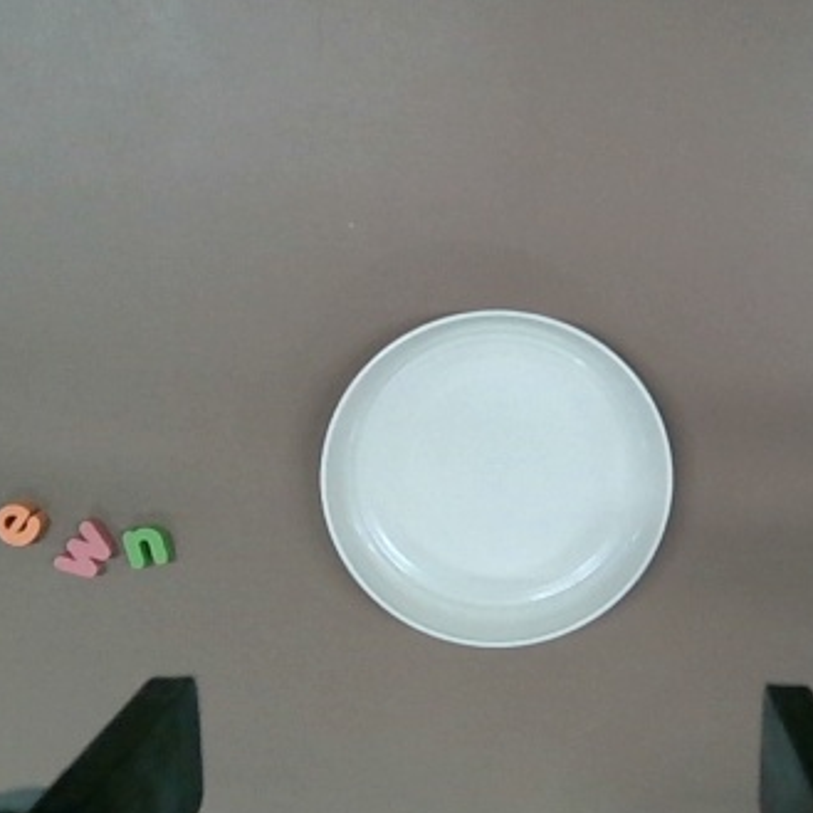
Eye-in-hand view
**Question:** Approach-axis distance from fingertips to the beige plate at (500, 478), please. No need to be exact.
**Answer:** 39 cm

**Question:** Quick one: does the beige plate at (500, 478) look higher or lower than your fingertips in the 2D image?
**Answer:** higher

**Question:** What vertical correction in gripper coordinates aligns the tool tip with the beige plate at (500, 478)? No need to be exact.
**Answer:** down by 6 cm

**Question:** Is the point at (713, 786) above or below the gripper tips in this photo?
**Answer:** below

